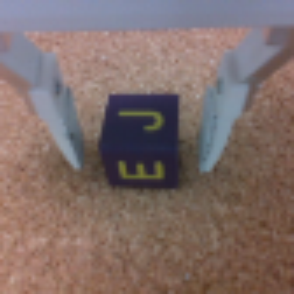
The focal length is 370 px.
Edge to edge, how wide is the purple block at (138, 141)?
0.034 m
